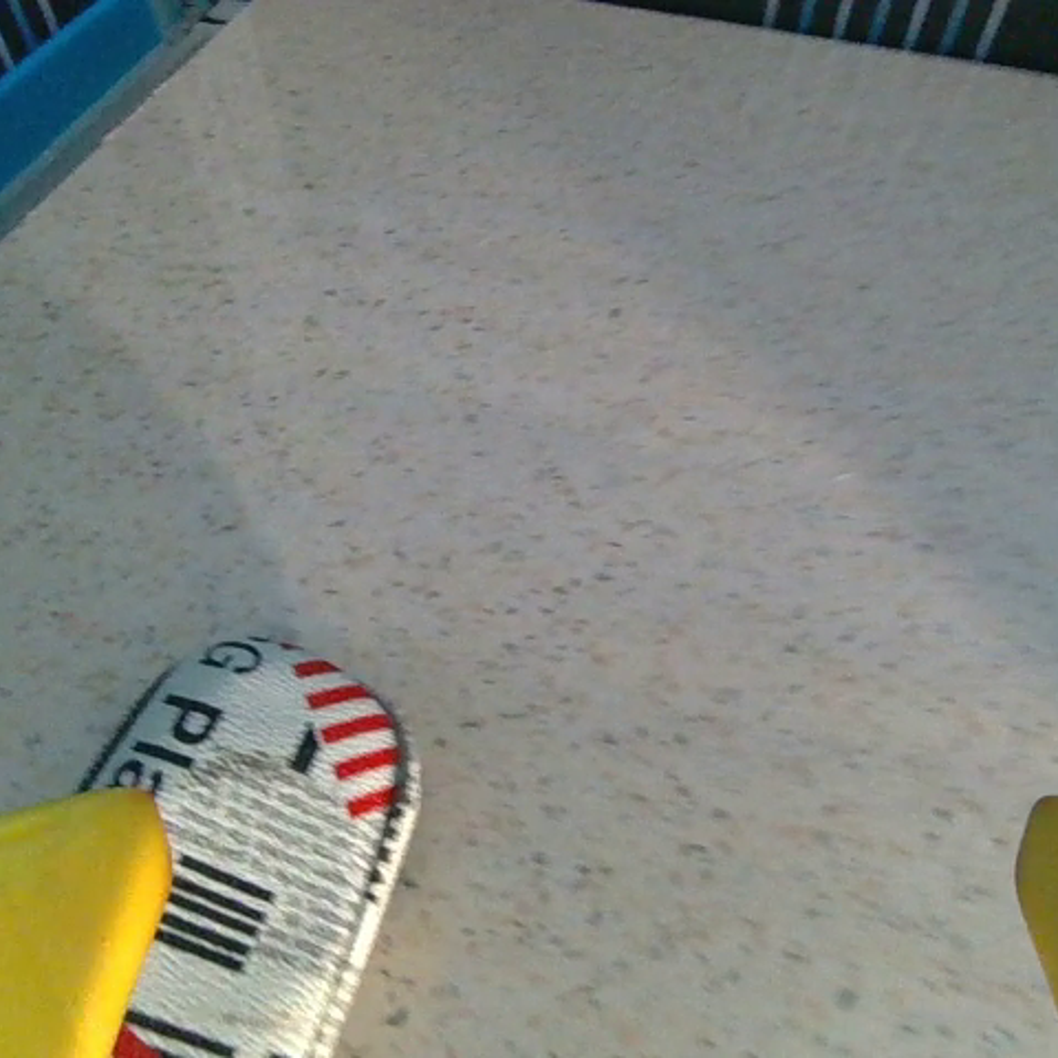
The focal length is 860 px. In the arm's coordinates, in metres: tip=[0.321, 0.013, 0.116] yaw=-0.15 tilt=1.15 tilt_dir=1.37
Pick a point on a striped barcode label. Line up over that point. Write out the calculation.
Striped barcode label: at (281, 847)
Where the gripper would land: (537, 1010)
Offset right in the picture ~ -0.051 m
Offset up in the picture ~ 0.021 m
Picture right, in the arm's axes = (cos(yaw), sin(yaw)) = (cos(-0.15), sin(-0.15)) = (0.989, -0.149)
Picture up, in the arm's axes = (-sin(yaw), cos(yaw)) = (0.149, 0.989)
Move = offset right * picture right + offset up * picture up = -0.051 * (0.989, -0.149) + 0.021 * (0.149, 0.989) = (-0.047, 0.028) m
Goal = tip + move = (0.321, 0.013) + (-0.047, 0.028) = (0.274, 0.041) m
Distance to move = sqrt((-0.047)**2 + 0.028**2) = 0.055 m
Lined up to begin with (within 0.02 m)? 0.055 >= 0.02, so no
